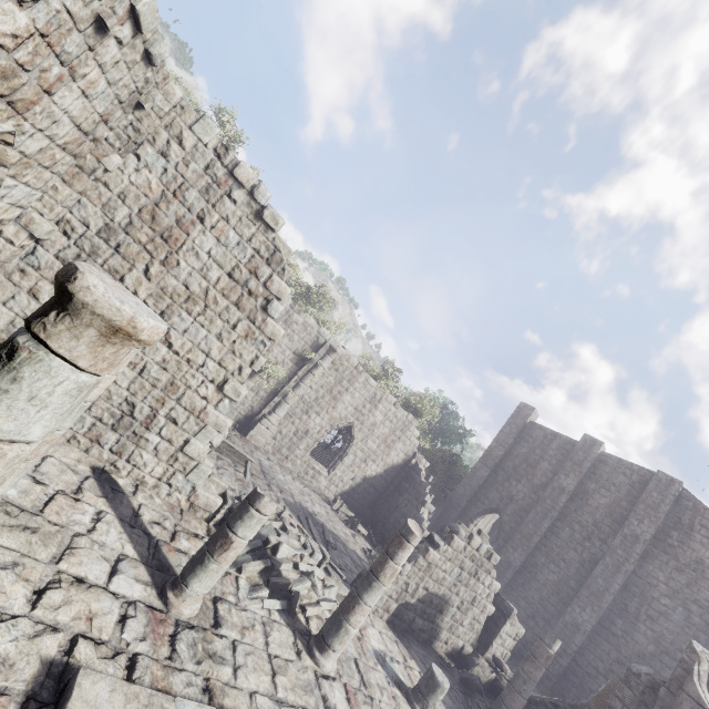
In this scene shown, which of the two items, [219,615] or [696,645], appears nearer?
[219,615]

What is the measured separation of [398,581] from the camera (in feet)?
37.7

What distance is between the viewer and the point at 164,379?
7.93 metres

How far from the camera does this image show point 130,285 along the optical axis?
7.41 meters

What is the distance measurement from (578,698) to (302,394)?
68.9 feet

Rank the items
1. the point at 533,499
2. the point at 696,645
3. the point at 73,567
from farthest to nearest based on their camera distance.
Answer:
the point at 533,499
the point at 696,645
the point at 73,567

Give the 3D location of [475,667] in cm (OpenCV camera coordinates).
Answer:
(430, 1110, 1257)

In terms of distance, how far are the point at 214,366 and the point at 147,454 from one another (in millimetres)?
2482

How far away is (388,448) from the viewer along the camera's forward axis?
72.8ft

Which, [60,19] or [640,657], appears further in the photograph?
[640,657]

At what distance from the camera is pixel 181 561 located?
22.9 feet

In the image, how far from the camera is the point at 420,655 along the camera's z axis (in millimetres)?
11445

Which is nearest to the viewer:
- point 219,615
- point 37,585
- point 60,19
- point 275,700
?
point 60,19

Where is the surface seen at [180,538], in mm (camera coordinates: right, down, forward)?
(-3716, 3929, 7551)

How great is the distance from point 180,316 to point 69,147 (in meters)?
3.38

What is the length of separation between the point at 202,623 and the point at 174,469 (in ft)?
11.2

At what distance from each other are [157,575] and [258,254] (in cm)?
668

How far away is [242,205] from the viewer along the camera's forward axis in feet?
26.3

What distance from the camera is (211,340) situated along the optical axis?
8.16m

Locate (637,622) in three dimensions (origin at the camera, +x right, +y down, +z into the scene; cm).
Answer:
(1481, 1400, 1855)

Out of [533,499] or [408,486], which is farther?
[533,499]

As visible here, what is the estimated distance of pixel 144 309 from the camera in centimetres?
219

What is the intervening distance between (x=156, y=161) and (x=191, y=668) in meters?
9.02
